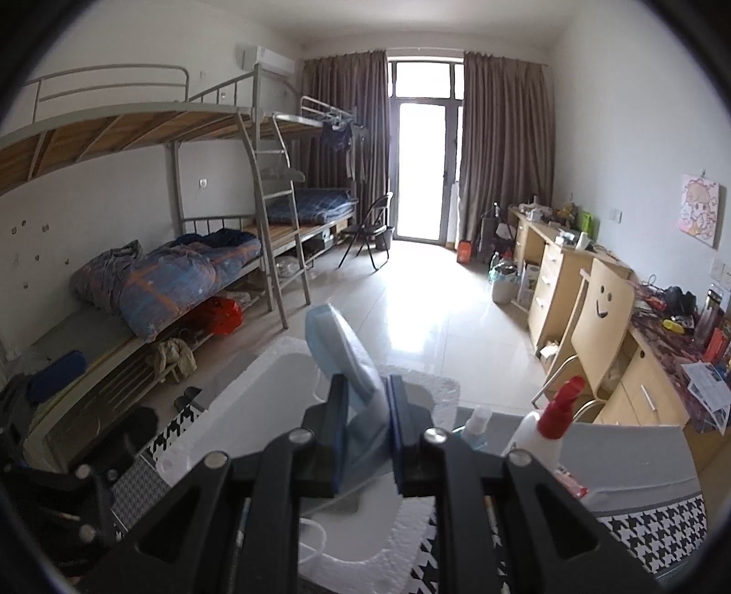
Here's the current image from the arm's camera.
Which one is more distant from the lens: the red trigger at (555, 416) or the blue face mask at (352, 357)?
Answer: The red trigger.
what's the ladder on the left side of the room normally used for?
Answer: it's for climbing up to the top bunk.
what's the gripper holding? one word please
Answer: mask
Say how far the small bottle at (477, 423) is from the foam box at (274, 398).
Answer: Approx. 185 millimetres.
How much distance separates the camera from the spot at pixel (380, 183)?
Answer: Approx. 3223 millimetres.
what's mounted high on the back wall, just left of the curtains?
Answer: an air conditioner
